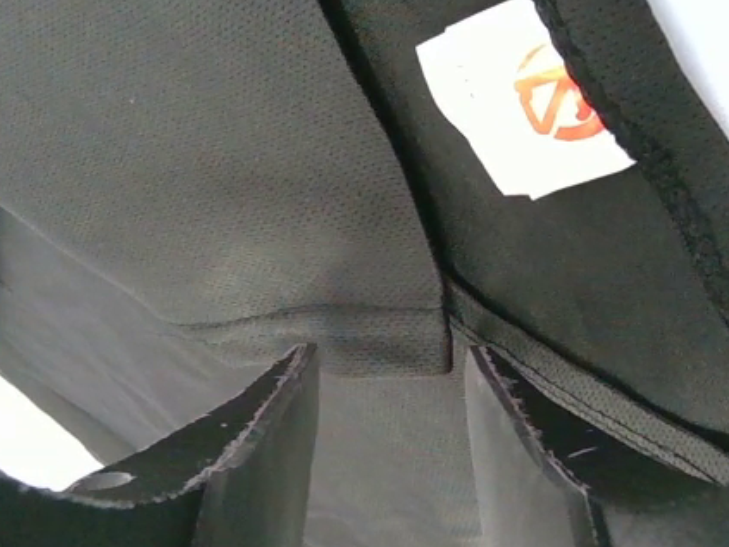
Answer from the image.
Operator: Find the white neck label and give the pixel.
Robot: (x=526, y=92)
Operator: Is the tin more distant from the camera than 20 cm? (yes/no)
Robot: I don't see the tin anywhere in the frame.
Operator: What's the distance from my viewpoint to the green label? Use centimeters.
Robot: There isn't a green label in this view.
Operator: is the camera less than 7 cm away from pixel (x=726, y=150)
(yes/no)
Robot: no
